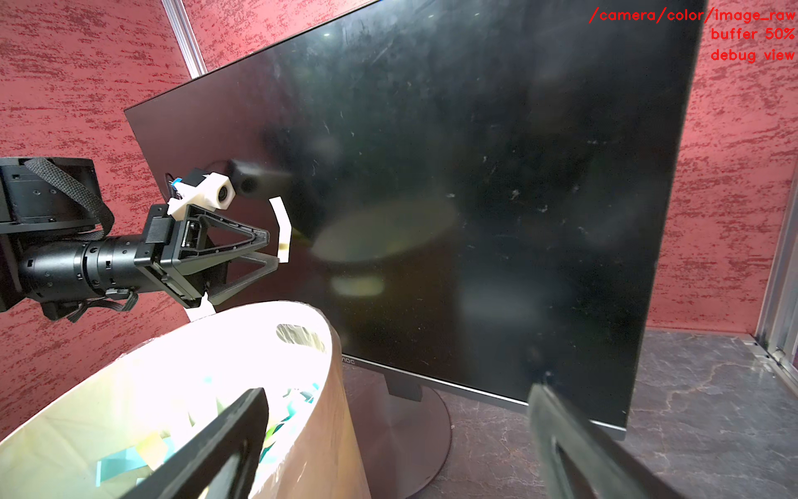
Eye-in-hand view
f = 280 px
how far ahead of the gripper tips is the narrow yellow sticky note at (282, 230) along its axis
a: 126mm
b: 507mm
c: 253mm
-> c
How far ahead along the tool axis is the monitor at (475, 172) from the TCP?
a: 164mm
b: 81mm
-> a
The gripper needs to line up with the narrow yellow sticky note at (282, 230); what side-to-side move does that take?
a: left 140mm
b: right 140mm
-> a
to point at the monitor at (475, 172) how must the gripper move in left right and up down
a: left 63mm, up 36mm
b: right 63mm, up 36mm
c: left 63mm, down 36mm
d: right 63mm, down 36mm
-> b
